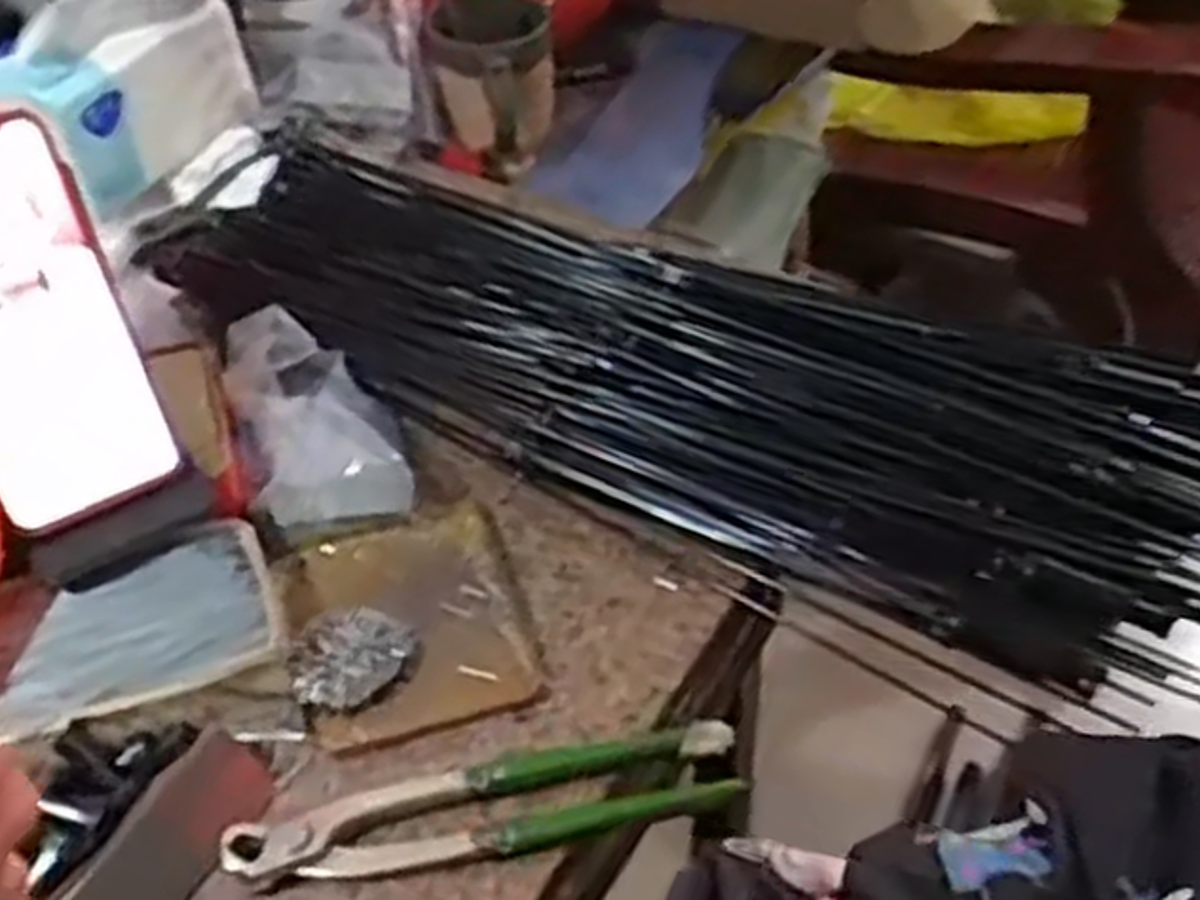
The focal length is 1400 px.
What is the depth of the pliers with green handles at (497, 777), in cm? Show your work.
Endpoints: (221, 867), (733, 744)
Physical span ≈ 20.6 cm
Apparent span = √((733 − 221)² + (867 − 744)²) = 527 px
Distance = focal length × physical span ÷ apparent span = 1400 × 20.6 ÷ 527 = 54.7 cm
